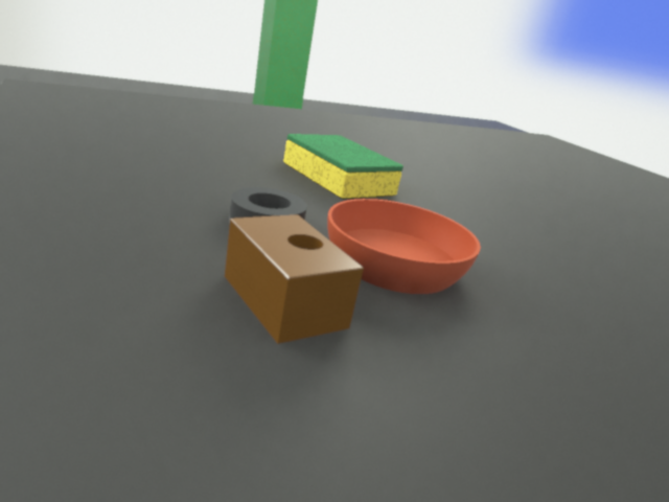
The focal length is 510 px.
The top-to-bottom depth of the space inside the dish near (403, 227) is 0.02 metres.
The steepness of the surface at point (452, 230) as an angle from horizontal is 80 deg.
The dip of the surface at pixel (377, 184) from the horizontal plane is 90 deg.
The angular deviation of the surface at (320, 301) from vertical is 0 deg.
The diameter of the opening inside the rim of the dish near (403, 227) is 0.10 metres.
